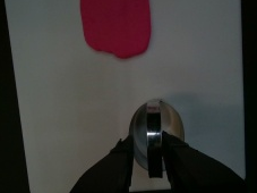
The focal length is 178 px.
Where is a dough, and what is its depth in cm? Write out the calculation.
Pixel: (114, 17)
Opposite edges: (81, 19), (149, 15)
Size in pixels = sqrt((149 - 81)^2 + (19 - 15)^2) = 68 px
Physical size: about 7.6 cm
Distance = focal length * physical size / size in pixels = 178 * 7.6 / 68 = 19.9 cm
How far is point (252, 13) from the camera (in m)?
0.18
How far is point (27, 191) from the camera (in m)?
0.23
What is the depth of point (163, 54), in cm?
19.4
